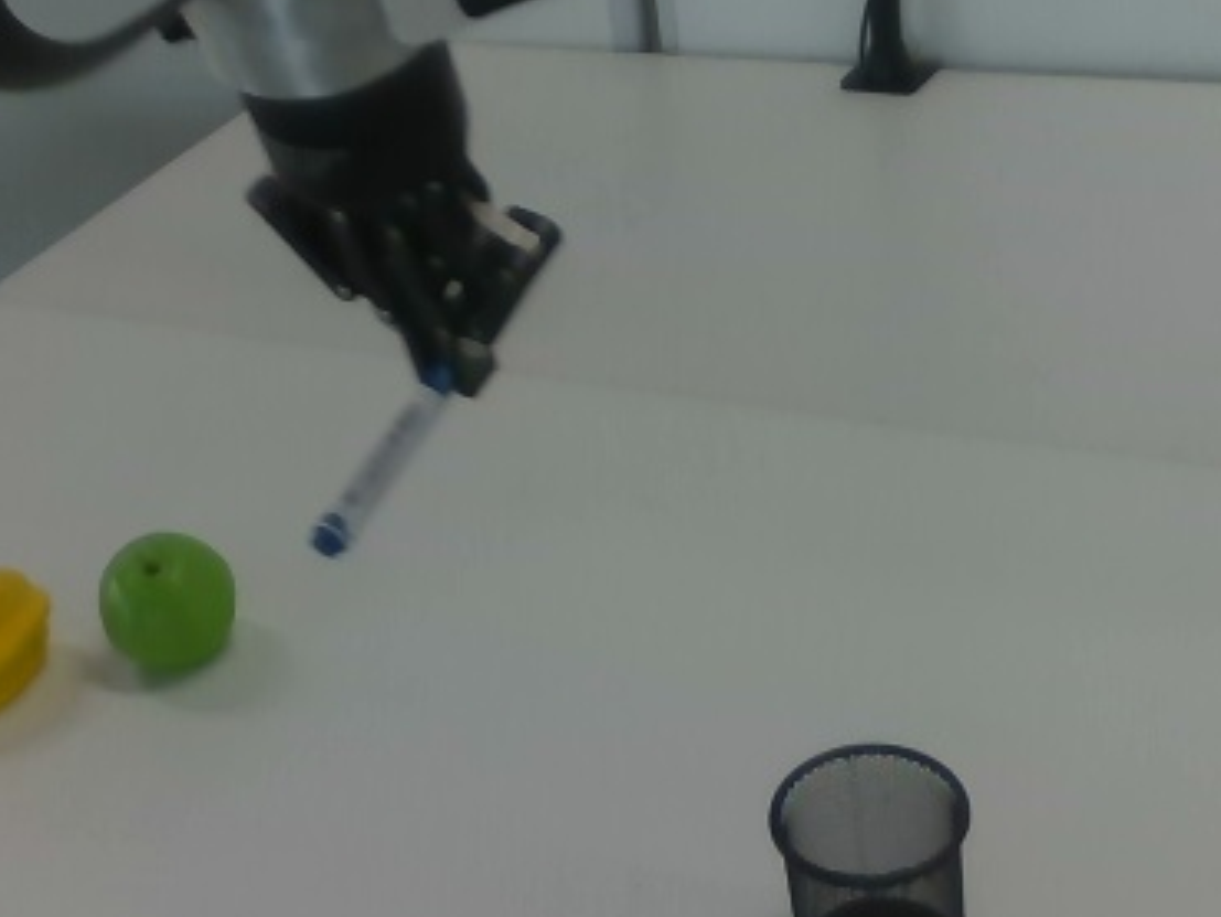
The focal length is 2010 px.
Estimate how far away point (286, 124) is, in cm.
67.8
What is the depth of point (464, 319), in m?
0.775
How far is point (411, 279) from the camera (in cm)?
75.3
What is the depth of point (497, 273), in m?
0.728
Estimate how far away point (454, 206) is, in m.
0.716
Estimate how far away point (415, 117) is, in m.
0.684
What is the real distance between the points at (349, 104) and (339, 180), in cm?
3.2
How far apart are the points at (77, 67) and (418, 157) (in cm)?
14.6
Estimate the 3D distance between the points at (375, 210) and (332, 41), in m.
0.106
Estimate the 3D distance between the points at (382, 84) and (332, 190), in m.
0.045
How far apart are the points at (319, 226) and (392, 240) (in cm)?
6.1
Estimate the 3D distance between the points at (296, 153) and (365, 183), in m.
0.026
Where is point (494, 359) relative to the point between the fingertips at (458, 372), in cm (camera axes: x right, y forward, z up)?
1.6, -1.7, 0.4
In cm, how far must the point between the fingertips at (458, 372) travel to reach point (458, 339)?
3.6
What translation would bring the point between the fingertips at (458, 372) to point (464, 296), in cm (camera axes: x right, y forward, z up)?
0.6, -4.5, 2.7
